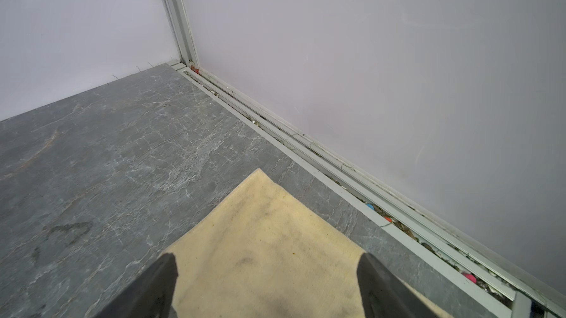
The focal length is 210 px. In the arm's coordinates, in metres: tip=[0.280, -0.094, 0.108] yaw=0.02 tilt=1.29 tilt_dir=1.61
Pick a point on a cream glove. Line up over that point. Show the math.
Cream glove: pixel (265, 224)
Spot straight below the gripper: (273, 312)
Offset right in the image ≈ -0.006 m
Offset up in the image ≈ 0.066 m
Image right, in the arm's axes = (cos(yaw), sin(yaw)) = (cos(0.02), sin(0.02)) = (1.000, 0.020)
Image up, in the arm's axes = (-sin(yaw), cos(yaw)) = (-0.020, 1.000)
Move = offset right × image right + offset up × image up = -0.006 × (1.000, 0.020) + 0.066 × (-0.020, 1.000) = (-0.007, 0.066) m
Target = tip + move = (0.280, -0.094) + (-0.007, 0.066) = (0.273, -0.028) m
Distance to move = √((-0.007)² + 0.066²) = 0.066 m
Lined up before the move (within 0.02 m)? 0.066 ≥ 0.02, so no
